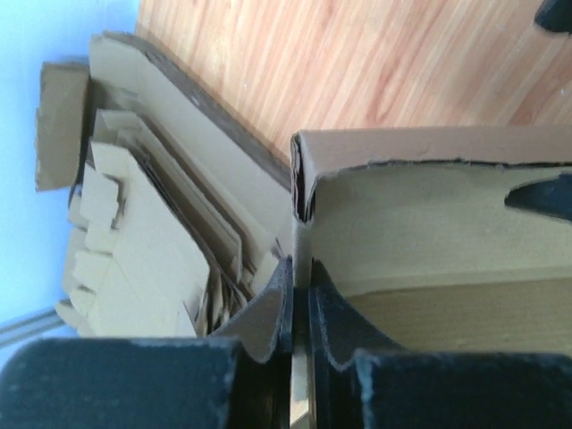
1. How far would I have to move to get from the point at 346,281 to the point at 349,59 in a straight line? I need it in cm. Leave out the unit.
20.2
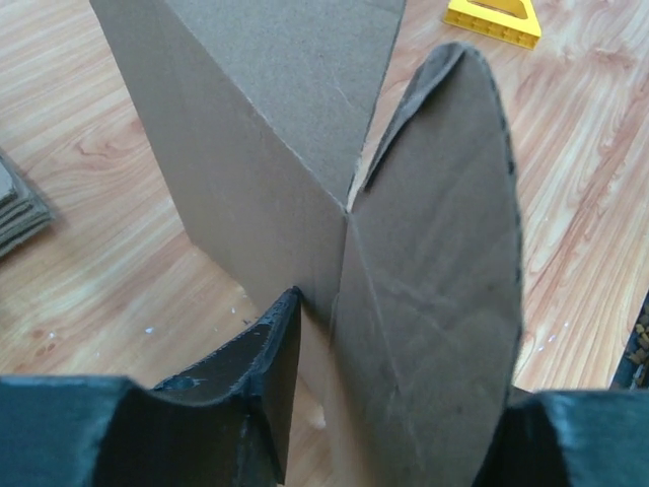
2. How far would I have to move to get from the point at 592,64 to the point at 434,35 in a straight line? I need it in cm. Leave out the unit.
16.7
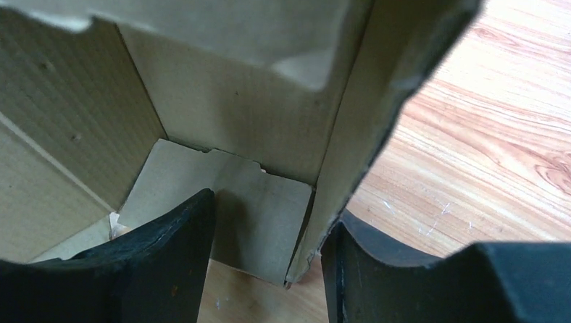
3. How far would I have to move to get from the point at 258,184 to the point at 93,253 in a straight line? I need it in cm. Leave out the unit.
8.4
